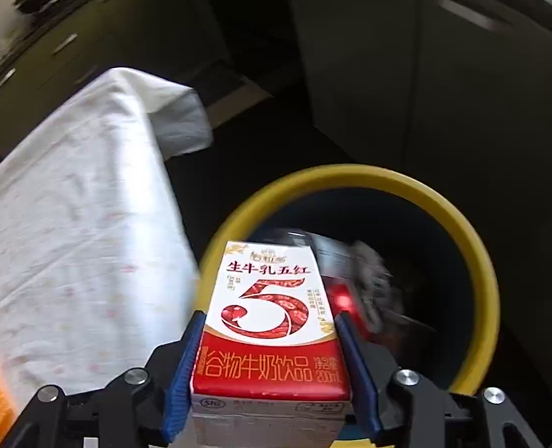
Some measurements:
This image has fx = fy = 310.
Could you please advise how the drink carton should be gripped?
Gently by its sides, without squeezing.
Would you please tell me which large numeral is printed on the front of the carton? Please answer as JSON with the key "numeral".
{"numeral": "5"}
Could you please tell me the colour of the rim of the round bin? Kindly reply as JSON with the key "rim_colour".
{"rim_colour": "yellow"}
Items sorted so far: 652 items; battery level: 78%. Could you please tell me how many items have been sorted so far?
652 items
5 cm — is the red-and-white milk carton near (272, 331) closer than that to the camera? Answer yes or no.
No
